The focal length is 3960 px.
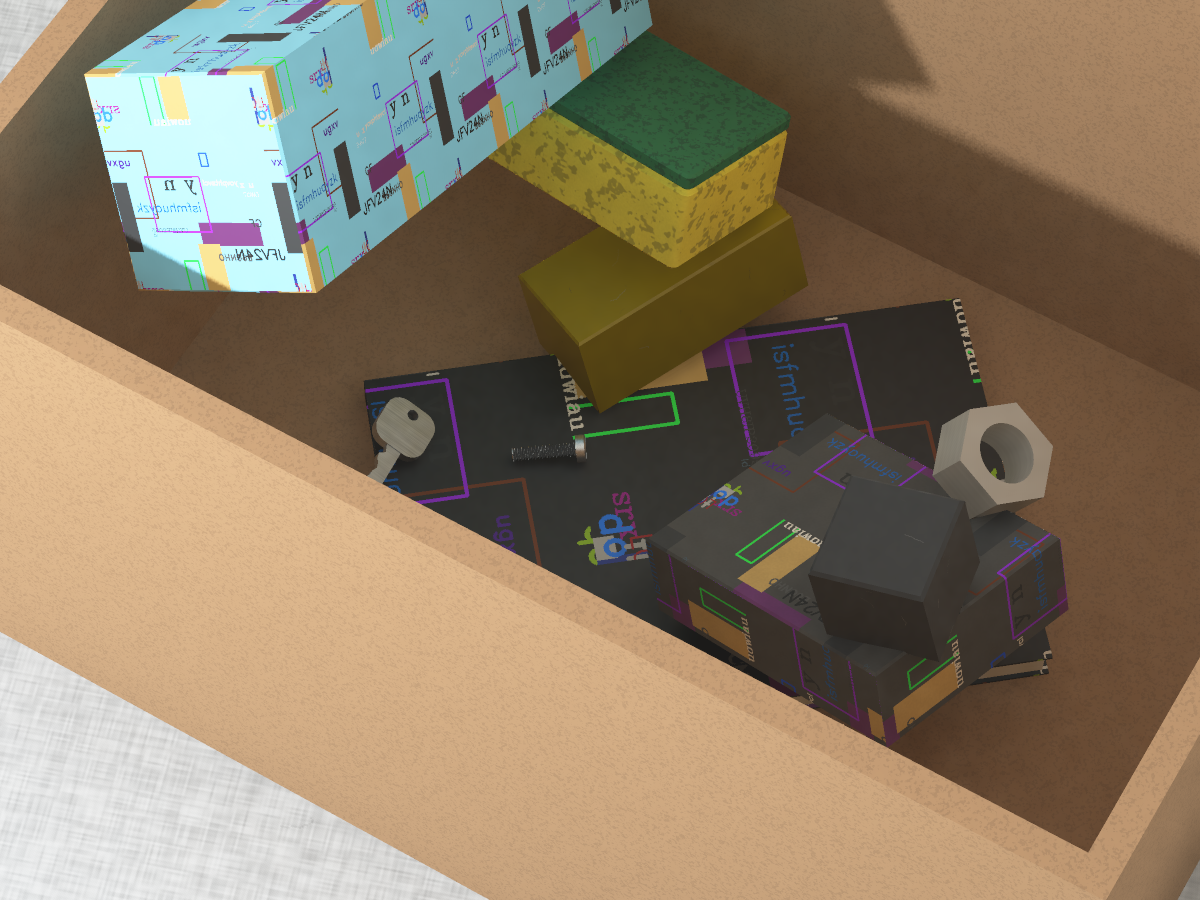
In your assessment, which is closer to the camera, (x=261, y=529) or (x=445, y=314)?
(x=261, y=529)

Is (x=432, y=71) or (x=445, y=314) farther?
(x=445, y=314)

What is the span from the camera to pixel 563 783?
3.850 ft

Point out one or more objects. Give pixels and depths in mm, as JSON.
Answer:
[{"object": "box", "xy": [772, 607], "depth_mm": 1250}]

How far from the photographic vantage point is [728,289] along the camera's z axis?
4.428ft

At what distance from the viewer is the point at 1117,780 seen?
1.302m

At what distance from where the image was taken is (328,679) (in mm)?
1207

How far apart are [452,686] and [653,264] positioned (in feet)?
0.760

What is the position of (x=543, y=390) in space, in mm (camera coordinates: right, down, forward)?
(-19, -20, 1360)

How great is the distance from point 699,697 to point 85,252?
0.966 feet

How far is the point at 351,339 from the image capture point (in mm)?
1383

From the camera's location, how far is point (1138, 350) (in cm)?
137.8

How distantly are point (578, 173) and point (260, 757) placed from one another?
220 millimetres

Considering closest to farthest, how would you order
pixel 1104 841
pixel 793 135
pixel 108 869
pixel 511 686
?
pixel 1104 841
pixel 511 686
pixel 108 869
pixel 793 135

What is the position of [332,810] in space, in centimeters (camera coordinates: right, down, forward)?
(-8.7, 11.8, 129.2)

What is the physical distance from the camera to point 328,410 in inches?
53.89

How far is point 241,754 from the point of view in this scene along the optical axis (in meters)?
1.296

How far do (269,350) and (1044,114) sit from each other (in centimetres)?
28.4
